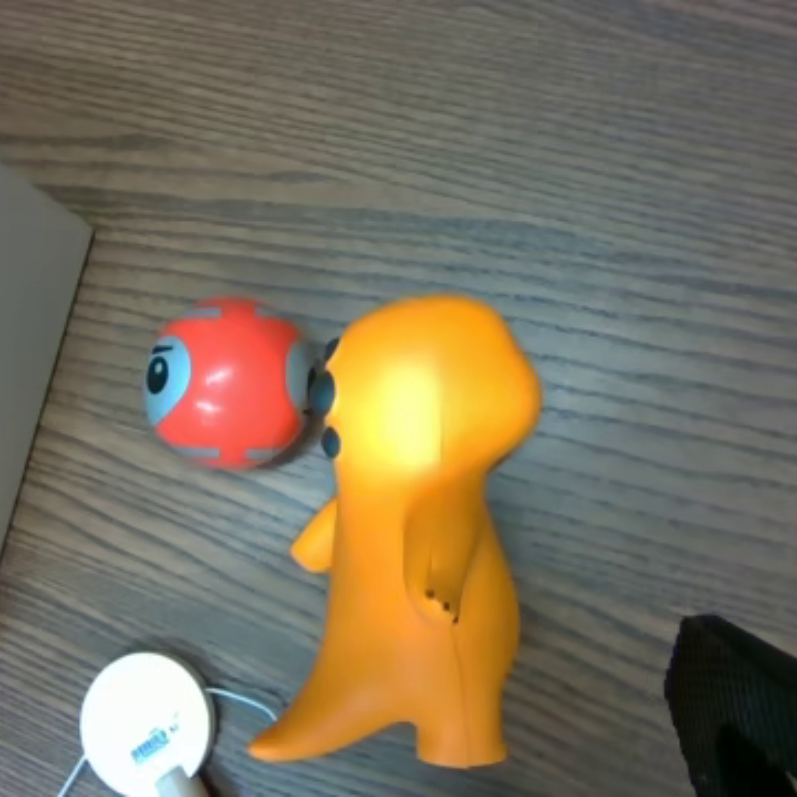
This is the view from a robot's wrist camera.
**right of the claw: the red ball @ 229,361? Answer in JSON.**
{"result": false}

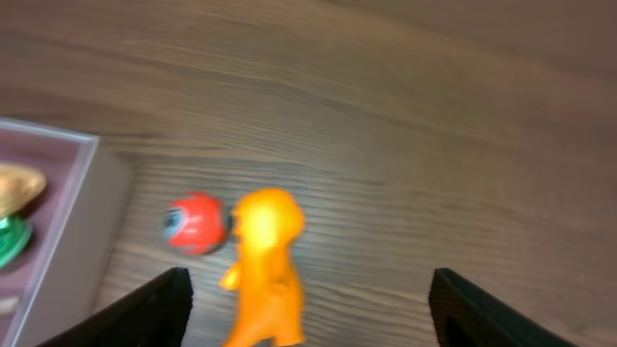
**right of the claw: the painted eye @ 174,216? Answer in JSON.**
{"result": false}

